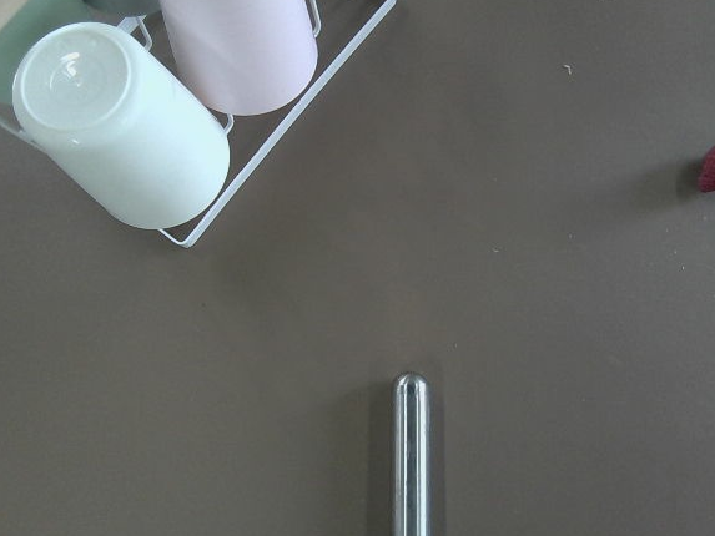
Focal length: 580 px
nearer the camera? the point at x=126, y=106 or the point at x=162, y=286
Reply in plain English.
The point at x=126, y=106 is the nearer one.
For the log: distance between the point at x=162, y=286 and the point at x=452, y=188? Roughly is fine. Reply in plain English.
It's about 20 centimetres.
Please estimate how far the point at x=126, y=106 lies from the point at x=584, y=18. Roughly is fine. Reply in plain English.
Somewhere around 32 centimetres.
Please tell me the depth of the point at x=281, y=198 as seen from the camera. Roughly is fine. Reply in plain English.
39 centimetres.
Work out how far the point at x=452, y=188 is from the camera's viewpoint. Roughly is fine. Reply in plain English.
Around 39 centimetres.
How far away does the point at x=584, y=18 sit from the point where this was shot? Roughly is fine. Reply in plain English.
Roughly 40 centimetres from the viewpoint.
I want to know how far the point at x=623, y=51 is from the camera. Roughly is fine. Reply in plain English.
Its depth is about 40 centimetres.
